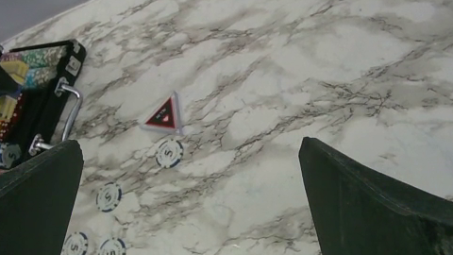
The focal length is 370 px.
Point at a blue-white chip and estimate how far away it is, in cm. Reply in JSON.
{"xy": [170, 151], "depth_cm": 48.8}
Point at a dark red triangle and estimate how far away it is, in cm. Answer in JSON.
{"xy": [163, 118], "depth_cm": 51.0}
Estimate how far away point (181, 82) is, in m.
0.54
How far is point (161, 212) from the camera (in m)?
0.45
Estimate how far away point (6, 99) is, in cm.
53.2
